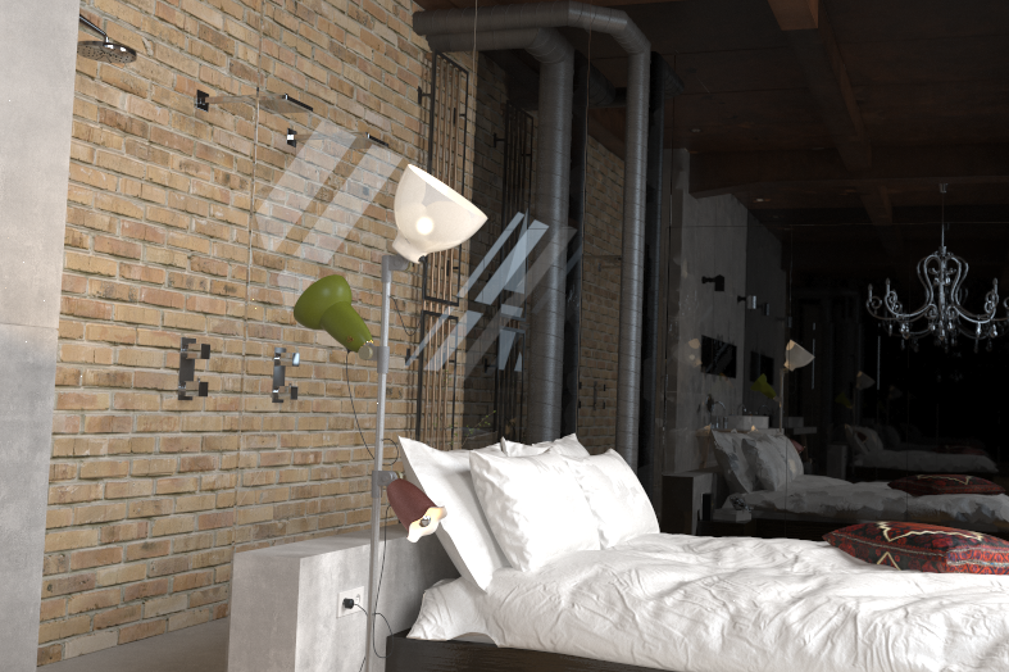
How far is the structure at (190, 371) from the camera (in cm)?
449.8
